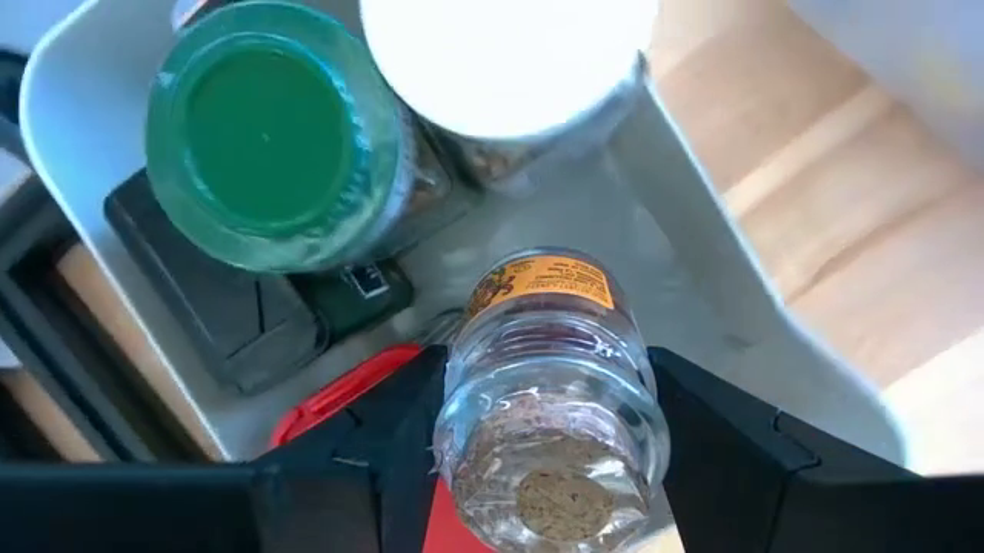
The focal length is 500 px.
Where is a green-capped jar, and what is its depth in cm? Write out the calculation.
Location: (260, 131)
Endpoints: (145, 136), (411, 136)
Apparent size = 411 - 145 = 266 px
Real size ≈ 4.6 cm
Depth = focal length * real size / apparent size = 500 * 4.6 / 266 = 8.6 cm
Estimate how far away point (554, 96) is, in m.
0.08
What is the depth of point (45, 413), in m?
0.21
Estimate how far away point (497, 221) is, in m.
0.18
